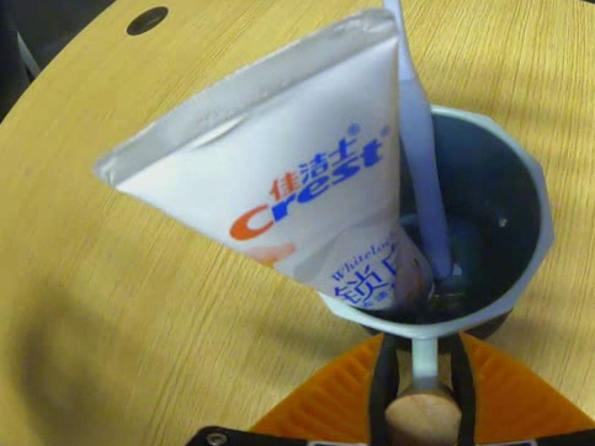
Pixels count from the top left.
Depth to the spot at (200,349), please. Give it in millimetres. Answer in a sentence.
The depth of the spot at (200,349) is 216 mm.
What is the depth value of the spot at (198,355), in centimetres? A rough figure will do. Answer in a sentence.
In this image, the depth of the spot at (198,355) is roughly 21 cm.
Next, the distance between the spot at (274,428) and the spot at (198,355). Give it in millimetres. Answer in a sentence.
As the crow flies, the spot at (274,428) to the spot at (198,355) is 137 mm.
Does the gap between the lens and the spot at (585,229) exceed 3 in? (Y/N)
Y
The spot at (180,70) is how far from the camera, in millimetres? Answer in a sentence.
Seen from the camera, the spot at (180,70) lies at a depth of 336 mm.
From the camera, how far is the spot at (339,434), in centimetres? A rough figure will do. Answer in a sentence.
Relative to the camera, the spot at (339,434) sits at a depth of 9 cm.
